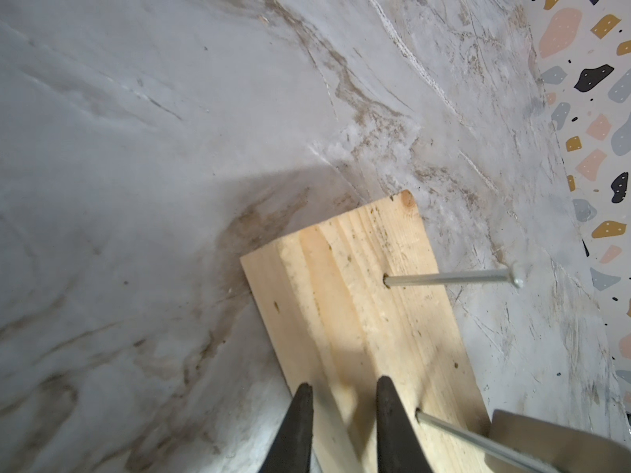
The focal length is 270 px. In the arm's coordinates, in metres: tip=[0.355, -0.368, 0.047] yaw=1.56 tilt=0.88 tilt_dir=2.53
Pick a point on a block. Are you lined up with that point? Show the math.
Block: at (353, 310)
Where the gripper would land if it went straight down: (334, 396)
Gap right in the picture: about 0.004 m
Gap up in the picture: about 0.028 m
Picture right, in the arm's axes = (cos(yaw), sin(yaw)) = (cos(1.56), sin(1.56)) = (0.011, 1.000)
Picture up, in the arm's axes = (-sin(yaw), cos(yaw)) = (-1.000, 0.011)
Move = gap right * picture right + gap up * picture up = 0.004 * (0.011, 1.000) + 0.028 * (-1.000, 0.011) = (-0.028, 0.004) m
Goal = tip + move = (0.355, -0.368) + (-0.028, 0.004) = (0.327, -0.364) m
Distance to move = sqrt((-0.028)^2 + 0.004^2) = 0.028 m
Lined up (within 0.02 m)? 0.028 >= 0.02, so no
